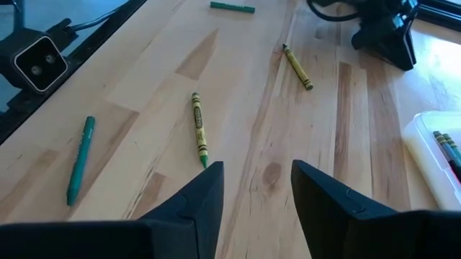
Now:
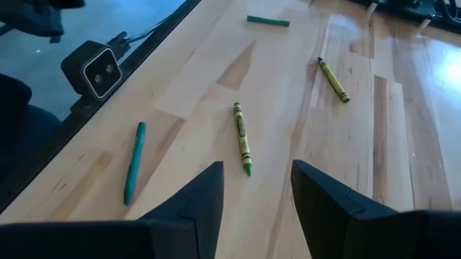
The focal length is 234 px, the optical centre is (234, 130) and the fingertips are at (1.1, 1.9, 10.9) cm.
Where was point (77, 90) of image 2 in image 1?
[13, 83]
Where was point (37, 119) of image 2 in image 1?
out of view
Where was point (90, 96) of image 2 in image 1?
[29, 90]
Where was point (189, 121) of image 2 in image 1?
[143, 114]
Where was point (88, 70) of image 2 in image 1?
[20, 61]
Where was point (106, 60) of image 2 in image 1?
[45, 50]
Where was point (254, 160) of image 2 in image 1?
[210, 151]
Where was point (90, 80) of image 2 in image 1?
[25, 71]
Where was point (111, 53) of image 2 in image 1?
[50, 42]
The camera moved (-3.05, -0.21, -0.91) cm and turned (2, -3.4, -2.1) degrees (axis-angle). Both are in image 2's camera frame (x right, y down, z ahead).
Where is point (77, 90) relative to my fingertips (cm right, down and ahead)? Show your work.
Match in image 1: (13, 83)
Lens distortion: small
With the camera's turn undone = (13, 83) rotated by (-2, 3.4, 2.1) degrees = (41, 86)
Parallax in x = 41 - 77 = -36 px
Pixels from centre = 41 - 234 = -193 px
Depth = (focal length × move right - pixels from centre × move ahead) / parallax = (234 × (-3.05) - (-193) × (-0.91)) / (-36) = (-713.7 - 175.63) / (-36) = -889.33 / (-36) = 24.7 cm
Right of the camera ≈ -16.8 cm
Down from the camera ≈ -4.3 cm
Offset = (right, down, depth) - fingertips = (-16.8, -4.3, 24.7) - (1.1, 1.9, 10.9) = (-17.9, -6.2, 13.8) cm
Between the fingers? no
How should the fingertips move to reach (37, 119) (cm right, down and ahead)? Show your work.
Match in image 1: out of view, so can't triangulate
Depth ≈ 24.0 cm
Right of the camera ≈ -20.5 cm
Down from the camera ≈ -1.1 cm
Offset = (right, down, depth) - fingertips = (-20.5, -1.1, 24.0) - (1.1, 1.9, 10.9) = (-21.6, -3.0, 13.1) cm
Between the fingers? no
